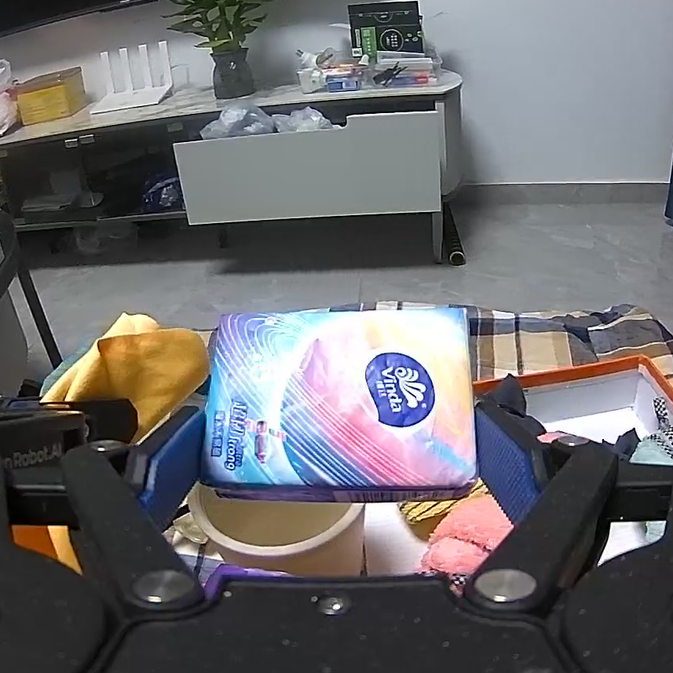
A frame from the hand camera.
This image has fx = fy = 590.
Question: Against the orange-rimmed box at x=598, y=389 as a reference, what is the depth of the colourful tissue pack relative to the camera? Answer farther or closer.
Answer: closer

Question: Determine if the orange-rimmed box at x=598, y=389 sits right or left of the colourful tissue pack in the picture.
Answer: right

Question: Robot gripper fingers open to 9.6 cm: is the colourful tissue pack narrow enough to fit between them?
Answer: Yep.

